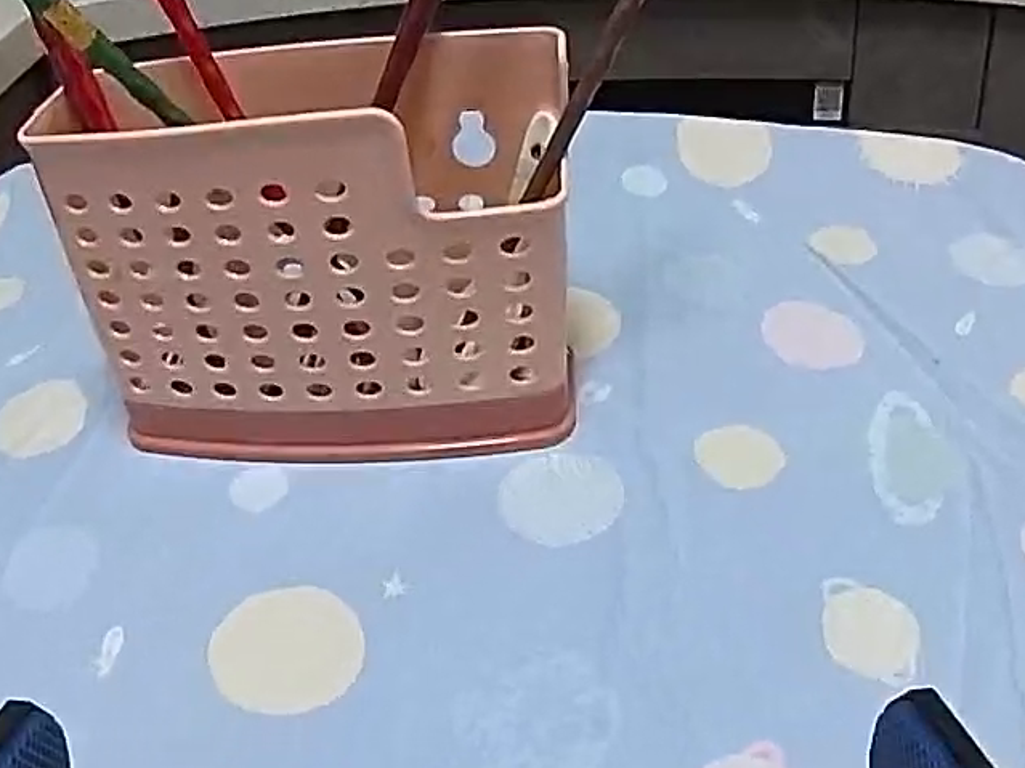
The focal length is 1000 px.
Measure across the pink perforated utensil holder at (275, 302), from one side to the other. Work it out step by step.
Actual span ≈ 15.7 cm
Edges: (289, 46), (312, 457)
Span in the image = √((312 - 289)² + (457 - 46)²) = 412 px
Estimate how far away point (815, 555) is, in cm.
33.0
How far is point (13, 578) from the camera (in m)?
0.35
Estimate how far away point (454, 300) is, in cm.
33.9
